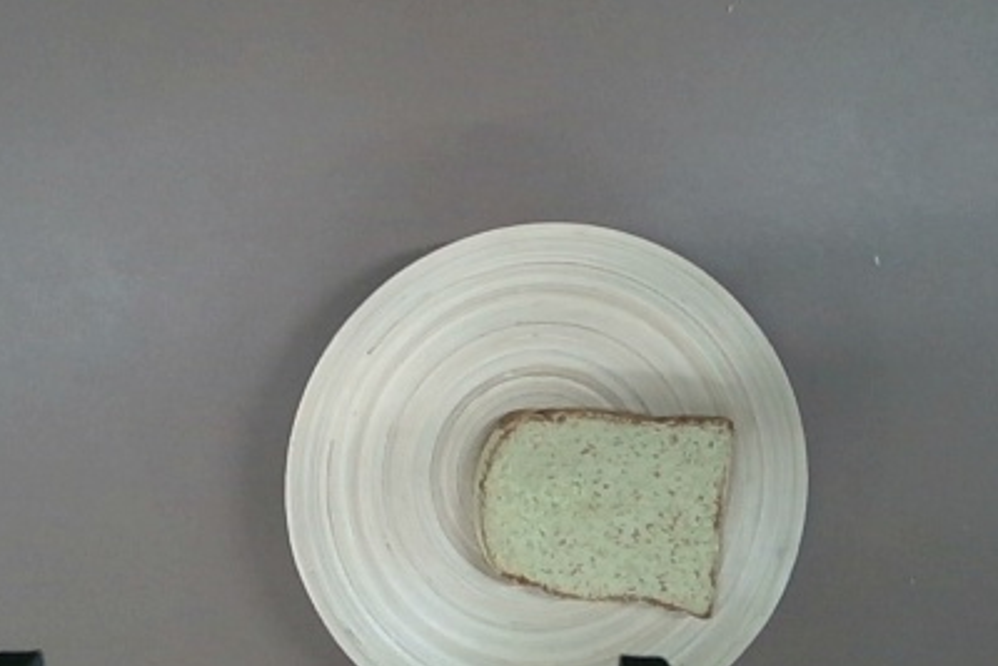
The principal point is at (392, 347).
xyz of the toast relative to the camera, in cm, axes x right, y down, z forward. -> (12.6, 9.3, 56.1)
